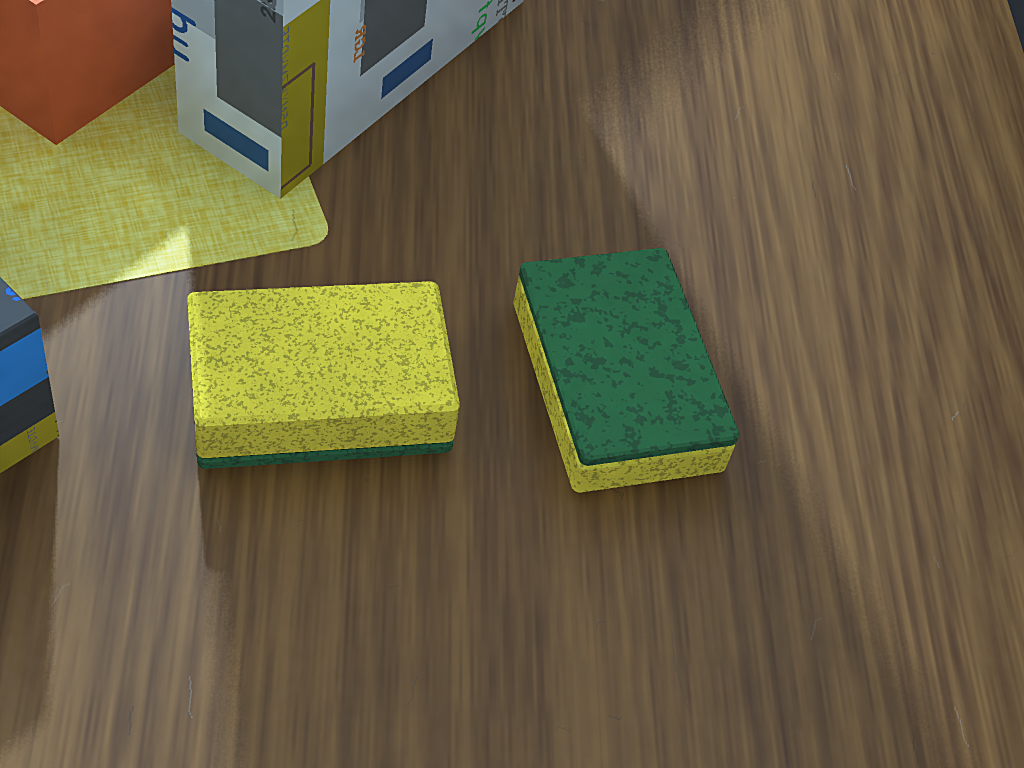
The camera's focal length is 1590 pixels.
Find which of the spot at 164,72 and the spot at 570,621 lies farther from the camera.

The spot at 164,72.

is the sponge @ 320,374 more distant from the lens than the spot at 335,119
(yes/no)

No.

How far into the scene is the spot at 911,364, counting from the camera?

65.5 cm.

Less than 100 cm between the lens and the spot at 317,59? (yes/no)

Yes.

